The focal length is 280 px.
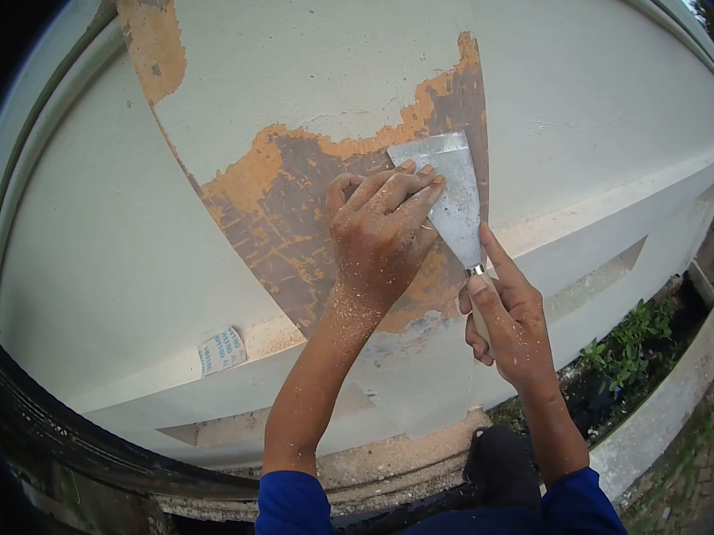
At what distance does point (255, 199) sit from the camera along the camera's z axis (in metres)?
0.226

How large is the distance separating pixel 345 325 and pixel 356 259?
2.68 inches

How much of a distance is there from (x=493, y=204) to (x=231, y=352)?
46.2 centimetres

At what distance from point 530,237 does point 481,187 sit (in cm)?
18.1

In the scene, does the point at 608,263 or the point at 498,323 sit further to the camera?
the point at 608,263

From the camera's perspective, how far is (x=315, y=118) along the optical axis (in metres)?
0.191

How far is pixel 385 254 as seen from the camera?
7.31 inches

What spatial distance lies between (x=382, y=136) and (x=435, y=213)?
0.080 meters

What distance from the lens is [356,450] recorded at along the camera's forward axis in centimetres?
109.1

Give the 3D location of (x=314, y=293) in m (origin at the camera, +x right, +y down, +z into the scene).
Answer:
(-0.050, 0.029, 0.315)

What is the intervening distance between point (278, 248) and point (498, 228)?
32.7 cm

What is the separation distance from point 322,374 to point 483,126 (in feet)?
0.938

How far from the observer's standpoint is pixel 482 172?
249 mm

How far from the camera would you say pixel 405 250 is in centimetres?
18.8

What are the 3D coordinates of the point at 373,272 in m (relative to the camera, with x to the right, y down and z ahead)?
(0.012, 0.004, 0.201)

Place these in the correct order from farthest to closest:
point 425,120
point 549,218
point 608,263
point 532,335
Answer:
point 608,263, point 549,218, point 425,120, point 532,335

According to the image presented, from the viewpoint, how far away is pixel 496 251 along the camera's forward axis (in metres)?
0.202

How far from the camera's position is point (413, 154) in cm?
21.8

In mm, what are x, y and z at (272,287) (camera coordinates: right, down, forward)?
(-95, 21, 296)

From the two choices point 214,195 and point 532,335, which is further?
point 214,195

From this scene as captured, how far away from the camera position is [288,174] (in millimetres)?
218

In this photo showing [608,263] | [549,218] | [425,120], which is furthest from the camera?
[608,263]

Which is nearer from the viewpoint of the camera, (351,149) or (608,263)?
(351,149)
